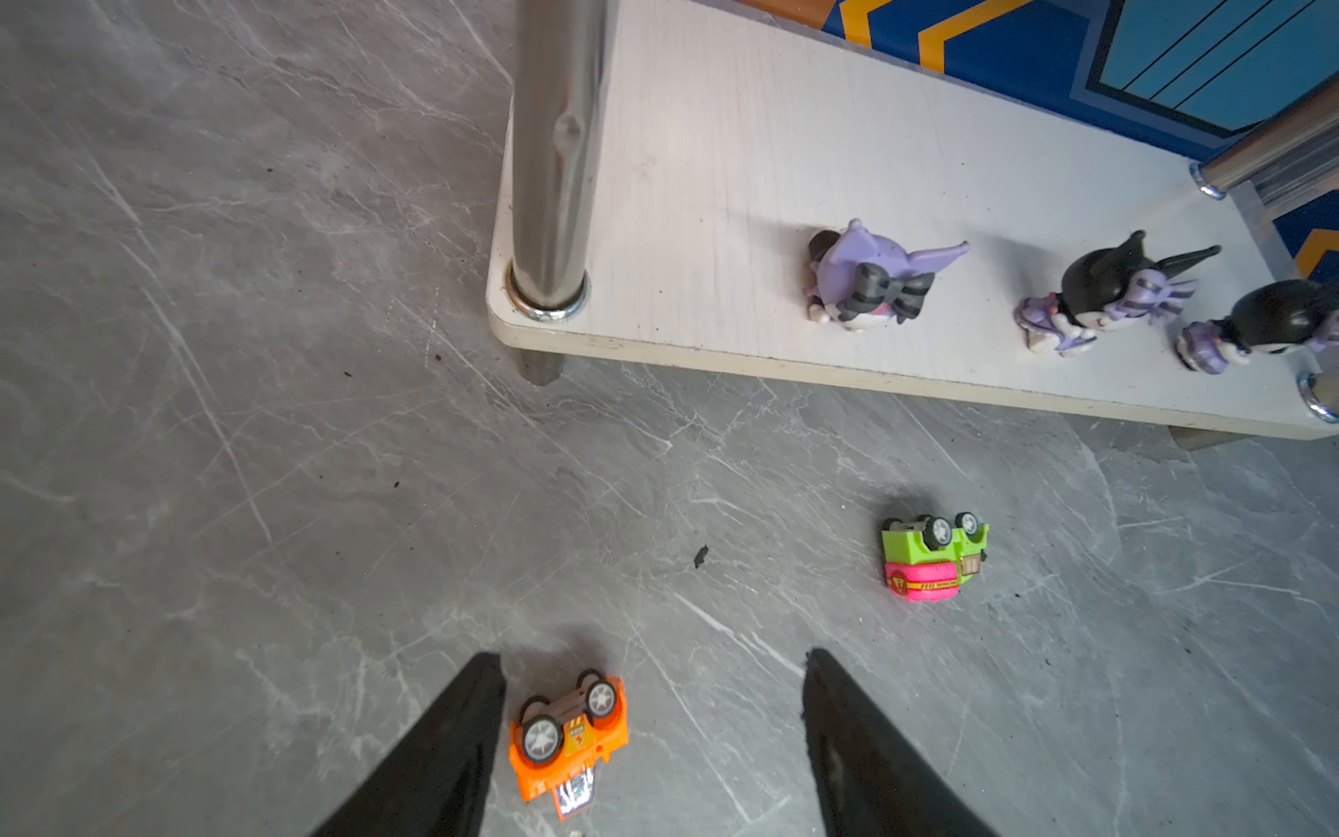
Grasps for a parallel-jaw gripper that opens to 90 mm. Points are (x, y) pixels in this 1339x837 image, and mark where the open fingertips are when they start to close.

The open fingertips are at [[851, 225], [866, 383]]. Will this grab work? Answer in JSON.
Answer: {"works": true}

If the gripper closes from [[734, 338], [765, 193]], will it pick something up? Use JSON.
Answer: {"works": false, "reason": "misses"}

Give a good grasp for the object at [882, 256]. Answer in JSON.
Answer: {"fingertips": [[784, 270], [931, 301]]}

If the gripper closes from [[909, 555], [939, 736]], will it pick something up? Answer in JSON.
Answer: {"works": false, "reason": "finger_hits_object"}

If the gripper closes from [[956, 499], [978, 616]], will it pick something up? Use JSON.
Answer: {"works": false, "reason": "slips"}

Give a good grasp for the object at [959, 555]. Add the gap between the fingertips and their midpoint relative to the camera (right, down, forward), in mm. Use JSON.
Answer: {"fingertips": [[907, 498], [939, 621]], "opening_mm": 58, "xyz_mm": [141, 73, 245]}

